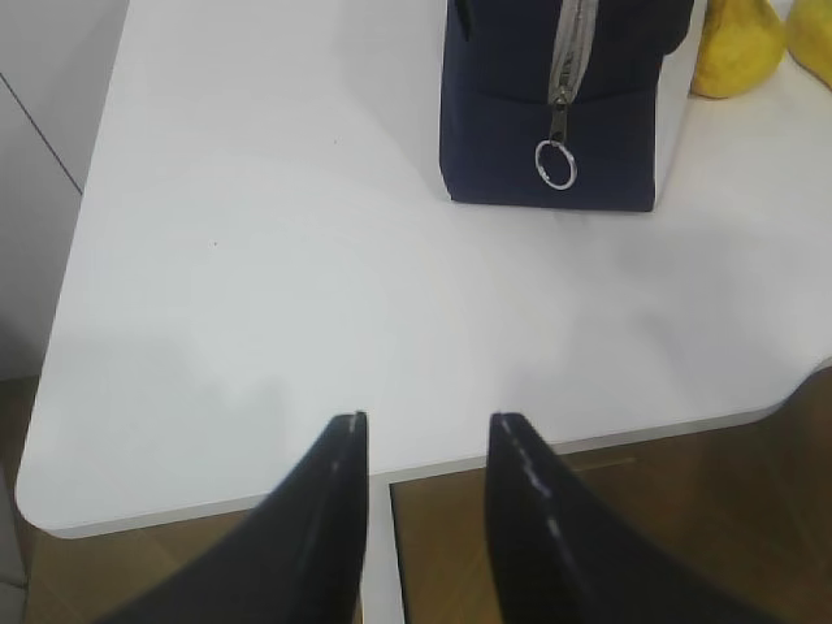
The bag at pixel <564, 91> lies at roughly 35.2 cm from the camera.
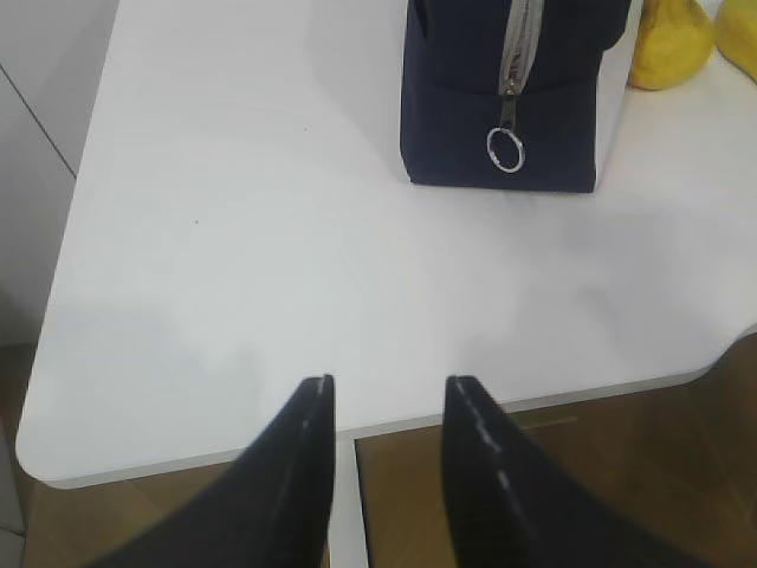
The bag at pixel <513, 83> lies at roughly 35.3 cm from the camera.
